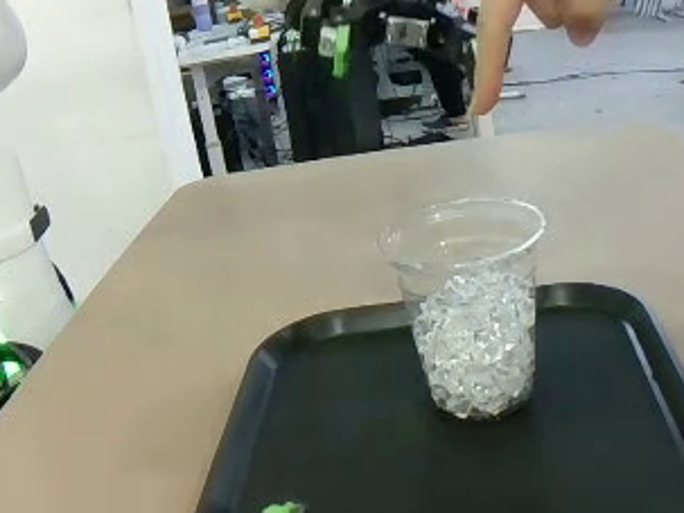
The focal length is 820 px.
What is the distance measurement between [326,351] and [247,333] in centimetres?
8.8

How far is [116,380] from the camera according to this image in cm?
57.3

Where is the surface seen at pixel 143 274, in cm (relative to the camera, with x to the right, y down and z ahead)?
(-18.8, 1.7, 76.2)

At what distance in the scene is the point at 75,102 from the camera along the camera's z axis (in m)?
1.94

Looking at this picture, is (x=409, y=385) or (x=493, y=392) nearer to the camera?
(x=493, y=392)

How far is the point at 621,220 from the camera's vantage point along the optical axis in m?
0.66

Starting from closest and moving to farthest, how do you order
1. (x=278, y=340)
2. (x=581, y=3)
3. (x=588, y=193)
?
(x=581, y=3) → (x=278, y=340) → (x=588, y=193)

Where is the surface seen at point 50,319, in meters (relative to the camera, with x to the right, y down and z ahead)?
(-0.330, 0.071, 0.892)

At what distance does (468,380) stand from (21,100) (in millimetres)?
1802

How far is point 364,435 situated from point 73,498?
6.75 inches

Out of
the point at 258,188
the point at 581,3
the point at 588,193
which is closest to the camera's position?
the point at 581,3

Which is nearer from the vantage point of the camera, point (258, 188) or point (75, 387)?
point (75, 387)

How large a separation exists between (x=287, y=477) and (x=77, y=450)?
0.511ft

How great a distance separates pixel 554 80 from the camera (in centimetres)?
517.1

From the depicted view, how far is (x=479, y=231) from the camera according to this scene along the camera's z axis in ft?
1.42

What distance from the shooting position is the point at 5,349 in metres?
0.82

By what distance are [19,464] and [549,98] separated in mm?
4677

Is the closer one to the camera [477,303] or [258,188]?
[477,303]

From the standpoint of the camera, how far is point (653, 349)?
44.4 centimetres

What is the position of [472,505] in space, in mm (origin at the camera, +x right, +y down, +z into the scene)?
(59, 116, 369)

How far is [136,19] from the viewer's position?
1.86 meters

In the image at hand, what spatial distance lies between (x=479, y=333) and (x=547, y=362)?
0.09m

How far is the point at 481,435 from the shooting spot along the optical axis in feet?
1.37
